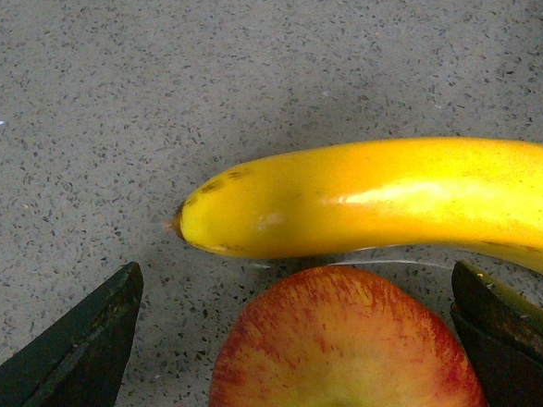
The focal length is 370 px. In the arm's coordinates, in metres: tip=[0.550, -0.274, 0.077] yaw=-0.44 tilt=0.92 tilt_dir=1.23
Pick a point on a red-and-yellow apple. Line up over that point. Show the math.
Red-and-yellow apple: pixel (334, 337)
Where the gripper would land: (289, 268)
Gap right in the image ~ 0.009 m
Gap up in the image ~ -0.018 m
Image right, in the arm's axes = (cos(yaw), sin(yaw)) = (cos(-0.44), sin(-0.44)) = (0.905, -0.426)
Image up, in the arm's axes = (-sin(yaw), cos(yaw)) = (0.426, 0.905)
Move = gap right * image right + gap up * image up = 0.009 * (0.905, -0.426) + (-0.018) * (0.426, 0.905) = (0.000, -0.020) m
Goal = tip + move = (0.550, -0.274) + (0.000, -0.020) = (0.550, -0.294) m
Length of the move = sqrt(0.000**2 + (-0.020)**2) = 0.02000 m
Lined up before the move (within 0.02 m)? 0.02000 >= 0.02, so no
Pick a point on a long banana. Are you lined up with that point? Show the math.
Long banana: pixel (465, 193)
Where the gripper would land: (289, 268)
Gap right in the image ~ 0.048 m
Gap up in the image ~ 0.018 m
Image right, in the arm's axes = (cos(yaw), sin(yaw)) = (cos(-0.44), sin(-0.44)) = (0.905, -0.426)
Image up, in the arm's axes = (-sin(yaw), cos(yaw)) = (0.426, 0.905)
Move = gap right * image right + gap up * image up = 0.048 * (0.905, -0.426) + 0.018 * (0.426, 0.905) = (0.051, -0.004) m
Goal = tip + move = (0.550, -0.274) + (0.051, -0.004) = (0.601, -0.278) m
Length of the move = sqrt(0.051**2 + (-0.004)**2) = 0.051 m
Lined up (within 0.02 m)? 0.051 >= 0.02, so no
